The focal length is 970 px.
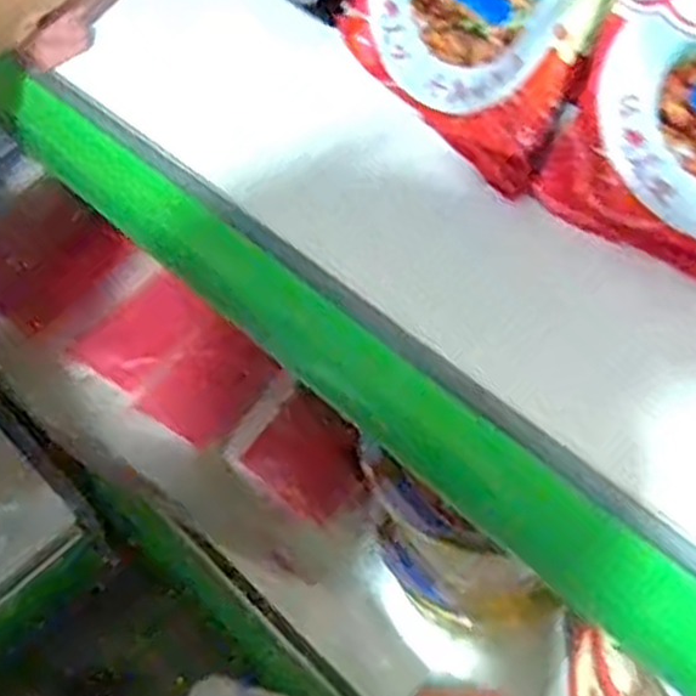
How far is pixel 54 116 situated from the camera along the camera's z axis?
48.8 centimetres

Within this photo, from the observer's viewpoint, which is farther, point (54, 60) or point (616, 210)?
point (54, 60)

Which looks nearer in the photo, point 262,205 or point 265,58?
point 262,205

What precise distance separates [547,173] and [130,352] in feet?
1.164

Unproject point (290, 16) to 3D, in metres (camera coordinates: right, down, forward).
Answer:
(-0.043, -0.250, 0.709)

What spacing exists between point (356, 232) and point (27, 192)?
8.34 inches

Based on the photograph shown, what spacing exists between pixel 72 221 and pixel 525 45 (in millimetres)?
292

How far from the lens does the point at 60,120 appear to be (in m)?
0.493

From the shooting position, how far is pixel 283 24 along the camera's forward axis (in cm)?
70.8

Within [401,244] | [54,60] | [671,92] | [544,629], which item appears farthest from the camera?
[544,629]

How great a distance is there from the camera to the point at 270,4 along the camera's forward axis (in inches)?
27.32

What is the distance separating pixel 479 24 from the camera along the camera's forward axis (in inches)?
15.85

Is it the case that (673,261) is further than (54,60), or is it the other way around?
(54,60)

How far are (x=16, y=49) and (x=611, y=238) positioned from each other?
0.945ft

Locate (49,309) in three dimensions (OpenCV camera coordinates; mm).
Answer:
(-186, -25, 599)

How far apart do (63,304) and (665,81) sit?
0.396 metres

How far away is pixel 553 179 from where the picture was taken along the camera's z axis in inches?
15.37

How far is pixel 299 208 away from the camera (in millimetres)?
409

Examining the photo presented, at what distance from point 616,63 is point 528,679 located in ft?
1.460

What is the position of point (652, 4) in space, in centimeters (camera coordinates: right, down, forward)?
(10.9, -12.3, 34.0)

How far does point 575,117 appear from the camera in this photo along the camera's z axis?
376 mm

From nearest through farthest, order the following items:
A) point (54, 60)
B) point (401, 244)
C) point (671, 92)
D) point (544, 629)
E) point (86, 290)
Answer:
point (671, 92) → point (401, 244) → point (54, 60) → point (86, 290) → point (544, 629)

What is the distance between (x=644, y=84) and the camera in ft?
1.151
